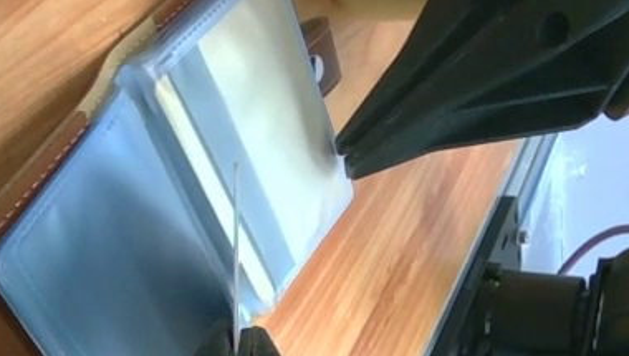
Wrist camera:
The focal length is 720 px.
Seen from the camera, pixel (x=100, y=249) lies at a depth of 16 cm.
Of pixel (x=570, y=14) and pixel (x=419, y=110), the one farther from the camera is pixel (x=419, y=110).
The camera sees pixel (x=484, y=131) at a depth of 24 cm.
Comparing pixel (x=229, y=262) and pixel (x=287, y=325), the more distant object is pixel (x=287, y=325).
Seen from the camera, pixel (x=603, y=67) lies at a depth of 21 cm.
